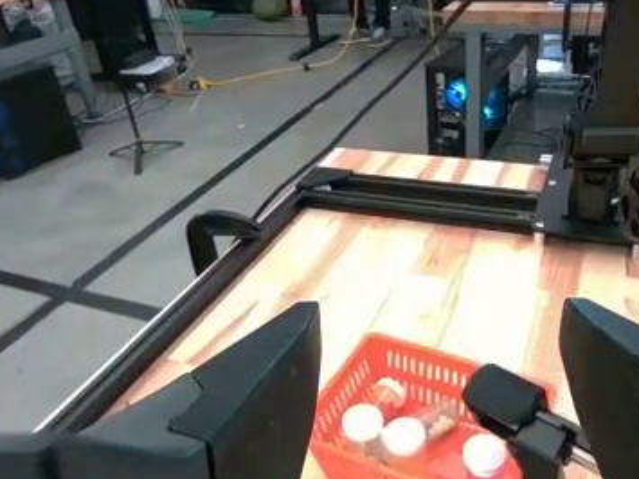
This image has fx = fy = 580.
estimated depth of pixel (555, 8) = 1.65 m
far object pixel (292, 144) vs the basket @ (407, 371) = Pixel (292, 144)
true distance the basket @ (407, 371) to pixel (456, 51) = 2.31 m
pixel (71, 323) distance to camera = 2.09 m
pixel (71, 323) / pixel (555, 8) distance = 1.87 m
